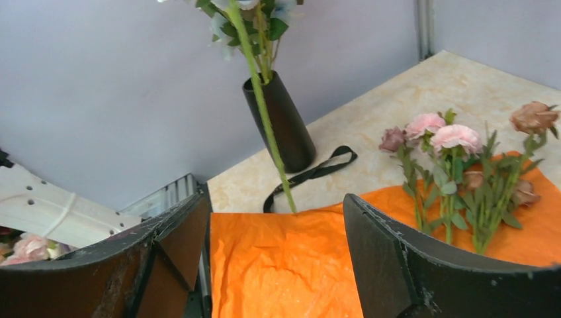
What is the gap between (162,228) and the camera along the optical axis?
0.10 meters

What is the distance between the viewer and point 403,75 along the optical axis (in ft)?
2.38

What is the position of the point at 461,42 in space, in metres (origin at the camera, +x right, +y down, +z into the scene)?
(0.433, -0.283, 0.677)

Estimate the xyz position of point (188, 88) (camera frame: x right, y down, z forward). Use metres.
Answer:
(-0.208, -0.163, 0.643)

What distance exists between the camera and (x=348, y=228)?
0.461ft

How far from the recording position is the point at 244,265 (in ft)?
1.58

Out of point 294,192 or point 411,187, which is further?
point 294,192

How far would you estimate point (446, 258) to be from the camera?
7.1 cm

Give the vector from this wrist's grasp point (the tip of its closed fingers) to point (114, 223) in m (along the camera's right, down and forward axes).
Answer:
(-0.238, 0.070, 0.263)

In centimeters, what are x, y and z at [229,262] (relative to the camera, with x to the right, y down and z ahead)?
(-8.5, 16.9, 47.8)

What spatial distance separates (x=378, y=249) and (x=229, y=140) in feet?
2.25

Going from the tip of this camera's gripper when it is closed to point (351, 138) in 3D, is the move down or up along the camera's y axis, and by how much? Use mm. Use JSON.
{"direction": "up", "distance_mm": 70}

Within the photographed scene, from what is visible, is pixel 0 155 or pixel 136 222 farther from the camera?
pixel 136 222

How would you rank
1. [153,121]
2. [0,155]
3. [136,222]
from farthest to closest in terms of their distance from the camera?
[153,121]
[136,222]
[0,155]

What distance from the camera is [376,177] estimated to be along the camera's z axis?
1.782ft

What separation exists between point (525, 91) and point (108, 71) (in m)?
0.83

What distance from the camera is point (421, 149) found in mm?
528

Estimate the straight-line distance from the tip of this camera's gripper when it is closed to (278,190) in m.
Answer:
0.46

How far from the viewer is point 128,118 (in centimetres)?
63.7

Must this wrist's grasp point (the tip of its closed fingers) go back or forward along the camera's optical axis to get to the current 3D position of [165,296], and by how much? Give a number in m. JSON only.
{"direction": "back", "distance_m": 0.053}

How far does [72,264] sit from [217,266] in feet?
1.44

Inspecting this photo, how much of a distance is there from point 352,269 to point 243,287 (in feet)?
0.58

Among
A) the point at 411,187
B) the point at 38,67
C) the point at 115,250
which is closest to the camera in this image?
the point at 115,250

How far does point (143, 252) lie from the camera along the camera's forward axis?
0.265 ft

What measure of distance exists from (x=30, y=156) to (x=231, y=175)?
1.435 ft

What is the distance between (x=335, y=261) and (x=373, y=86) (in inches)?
21.31

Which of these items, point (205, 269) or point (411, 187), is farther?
point (205, 269)
